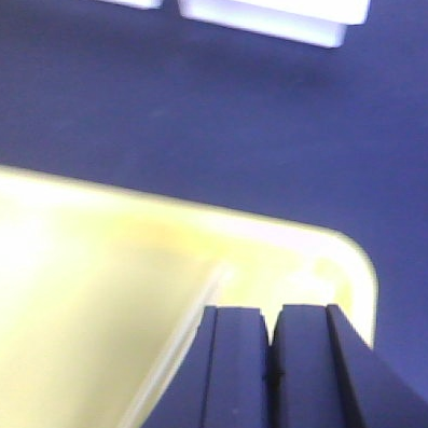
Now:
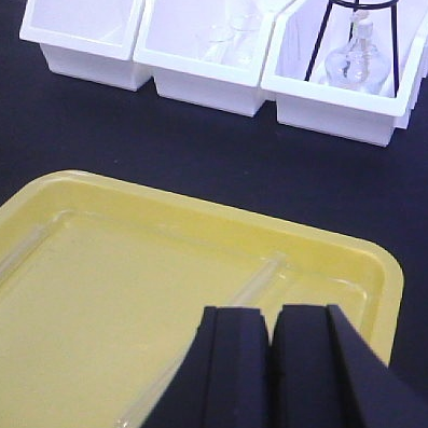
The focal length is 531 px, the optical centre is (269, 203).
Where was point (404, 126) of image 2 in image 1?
[362, 21]
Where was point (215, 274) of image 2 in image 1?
[144, 288]
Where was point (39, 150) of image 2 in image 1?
out of view
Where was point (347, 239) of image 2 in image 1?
[305, 237]
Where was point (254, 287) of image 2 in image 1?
[196, 302]
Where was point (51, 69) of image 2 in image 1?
out of view
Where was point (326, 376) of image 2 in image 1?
on the gripper
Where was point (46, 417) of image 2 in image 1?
out of view
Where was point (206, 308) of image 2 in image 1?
on the gripper
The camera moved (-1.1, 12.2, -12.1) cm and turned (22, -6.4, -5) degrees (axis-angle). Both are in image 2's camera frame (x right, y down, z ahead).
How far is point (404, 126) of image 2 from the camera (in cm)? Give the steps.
Same point in image 1: (362, 21)
Lens distortion: small
Without the rotation = (362, 21) rotated by (-22, 6.4, 5) degrees = (425, 241)
Shift in y = 241 - 126 = 115 px
Pixels from centre = 241 - 203 = 38 px
Depth = (focal length * move down - pixels from centre * move ahead) / shift = (531 * 12.2 - 38 * (-12.1)) / 115 = (6478.2 - (-459.8)) / 115 = 6938 / 115 = 60.3 cm
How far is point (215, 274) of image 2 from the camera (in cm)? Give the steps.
Same point in image 1: (144, 288)
Lens distortion: small
Without the rotation = (144, 288) rotated by (-22, 6.4, 5) degrees = (175, 507)
Shift in y = 507 - 274 = 233 px
Pixels from centre = 507 - 203 = 304 px
Depth = (focal length * move down - pixels from centre * move ahead) / shift = (531 * 12.2 - 304 * (-12.1)) / 233 = (6478.2 - (-3678.4)) / 233 = 10156.6 / 233 = 43.6 cm
